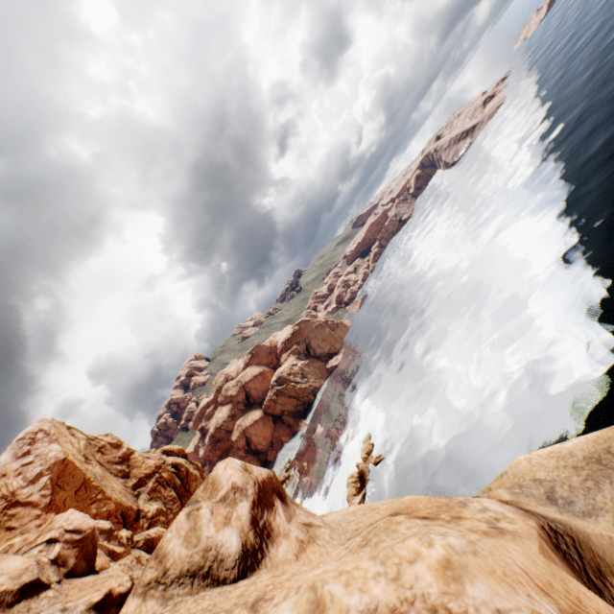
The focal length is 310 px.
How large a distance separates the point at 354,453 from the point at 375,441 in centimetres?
686

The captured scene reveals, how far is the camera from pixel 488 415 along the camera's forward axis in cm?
3772

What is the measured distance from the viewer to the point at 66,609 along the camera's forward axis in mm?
7633

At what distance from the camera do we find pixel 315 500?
64312 millimetres

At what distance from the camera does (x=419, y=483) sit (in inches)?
1622

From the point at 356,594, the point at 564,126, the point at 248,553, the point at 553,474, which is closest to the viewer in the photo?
the point at 356,594

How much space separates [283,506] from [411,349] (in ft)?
216

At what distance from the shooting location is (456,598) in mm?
1976

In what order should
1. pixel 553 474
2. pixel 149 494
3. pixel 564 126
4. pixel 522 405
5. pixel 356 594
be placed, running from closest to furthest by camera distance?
pixel 356 594, pixel 553 474, pixel 522 405, pixel 149 494, pixel 564 126

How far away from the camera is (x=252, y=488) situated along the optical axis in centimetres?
469

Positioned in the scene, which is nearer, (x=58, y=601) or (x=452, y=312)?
(x=58, y=601)

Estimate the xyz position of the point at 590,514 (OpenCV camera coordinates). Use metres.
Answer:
(3.54, 2.59, 3.83)

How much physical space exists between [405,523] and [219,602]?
2090mm

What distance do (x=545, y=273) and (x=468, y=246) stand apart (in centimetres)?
2945

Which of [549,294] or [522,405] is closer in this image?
[522,405]

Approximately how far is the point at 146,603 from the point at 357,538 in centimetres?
236

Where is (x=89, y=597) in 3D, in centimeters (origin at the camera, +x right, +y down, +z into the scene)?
(-566, 756, 800)

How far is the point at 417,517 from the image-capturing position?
11.9 feet

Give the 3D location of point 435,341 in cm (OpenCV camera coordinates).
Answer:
(2481, 660, 5947)

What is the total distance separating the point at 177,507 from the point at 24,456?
1898 centimetres

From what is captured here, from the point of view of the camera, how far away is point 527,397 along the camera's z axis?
3447 cm

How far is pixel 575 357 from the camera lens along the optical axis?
1272 inches

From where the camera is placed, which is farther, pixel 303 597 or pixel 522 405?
pixel 522 405
